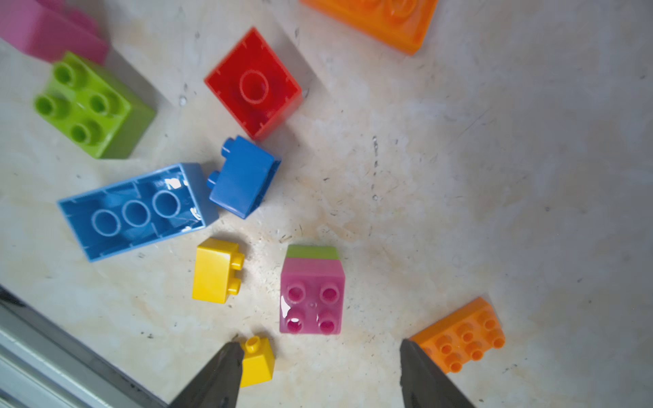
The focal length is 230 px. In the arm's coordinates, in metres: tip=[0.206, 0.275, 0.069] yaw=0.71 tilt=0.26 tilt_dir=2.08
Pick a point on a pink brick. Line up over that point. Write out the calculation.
Pink brick: pixel (311, 278)
Spot straight below the gripper: (321, 318)
Gap right in the image ≈ -0.005 m
Gap up in the image ≈ 0.019 m
Image right, in the arm's axes = (cos(yaw), sin(yaw)) = (cos(0.71), sin(0.71)) = (0.758, 0.652)
Image up, in the arm's axes = (-sin(yaw), cos(yaw)) = (-0.652, 0.758)
Move = gap right × image right + gap up × image up = -0.005 × (0.758, 0.652) + 0.019 × (-0.652, 0.758) = (-0.016, 0.011) m
Goal = tip + move = (0.206, 0.275) + (-0.016, 0.011) = (0.190, 0.286) m
Length of the move = √((-0.016)² + 0.011²) = 0.019 m
Lined up before moving (within 0.02 m)? 0.019 < 0.02, so yes
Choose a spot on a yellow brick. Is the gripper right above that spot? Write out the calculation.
Yellow brick: pixel (221, 259)
Spot straight below the gripper: (321, 318)
Gap right in the image ≈ -0.055 m
Gap up in the image ≈ 0.020 m
Image right, in the arm's axes = (cos(yaw), sin(yaw)) = (cos(0.71), sin(0.71)) = (0.758, 0.652)
Image up, in the arm's axes = (-sin(yaw), cos(yaw)) = (-0.652, 0.758)
Move = gap right × image right + gap up × image up = -0.055 × (0.758, 0.652) + 0.020 × (-0.652, 0.758) = (-0.055, -0.021) m
Goal = tip + move = (0.206, 0.275) + (-0.055, -0.021) = (0.151, 0.254) m
Length of the move = √((-0.055)² + (-0.021)²) = 0.059 m
Lined up (within 0.02 m)? 0.059 ≥ 0.02, so no
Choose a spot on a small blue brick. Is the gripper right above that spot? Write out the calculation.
Small blue brick: pixel (239, 184)
Spot straight below the gripper: (321, 318)
Gap right in the image ≈ -0.038 m
Gap up in the image ≈ 0.060 m
Image right, in the arm's axes = (cos(yaw), sin(yaw)) = (cos(0.71), sin(0.71)) = (0.758, 0.652)
Image up, in the arm's axes = (-sin(yaw), cos(yaw)) = (-0.652, 0.758)
Move = gap right × image right + gap up × image up = -0.038 × (0.758, 0.652) + 0.060 × (-0.652, 0.758) = (-0.068, 0.021) m
Goal = tip + move = (0.206, 0.275) + (-0.068, 0.021) = (0.138, 0.296) m
Length of the move = √((-0.068)² + 0.021²) = 0.071 m
Lined up (within 0.02 m)? 0.071 ≥ 0.02, so no
